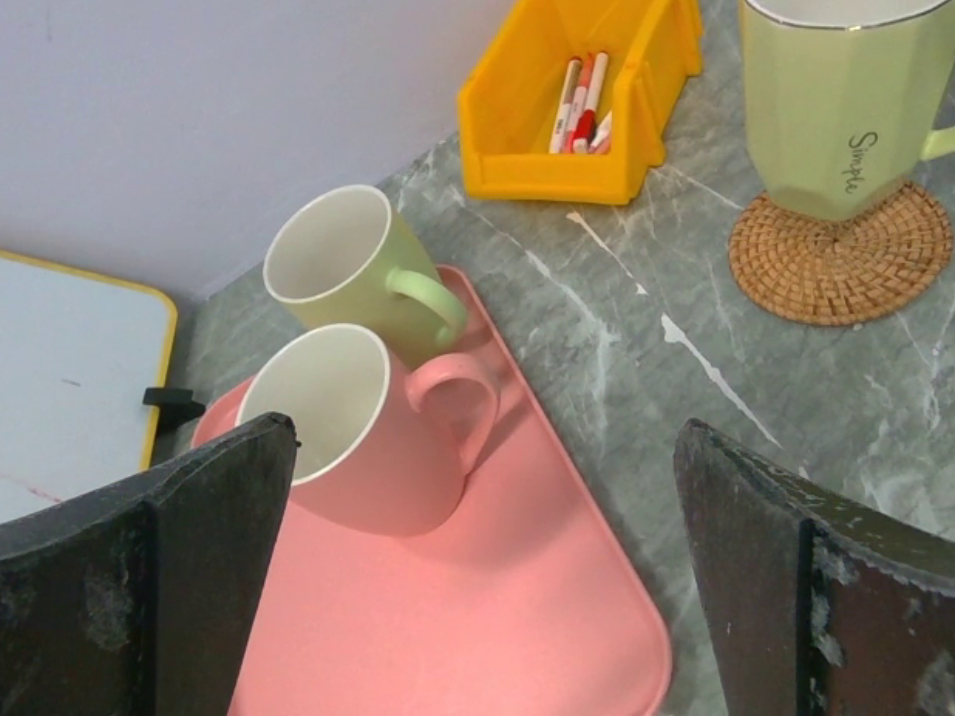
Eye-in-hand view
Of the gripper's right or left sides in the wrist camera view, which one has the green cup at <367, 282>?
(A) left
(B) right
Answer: (A)
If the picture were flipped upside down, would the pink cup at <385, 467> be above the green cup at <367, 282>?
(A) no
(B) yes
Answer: (B)
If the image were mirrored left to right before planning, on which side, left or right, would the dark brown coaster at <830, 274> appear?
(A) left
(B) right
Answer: (A)
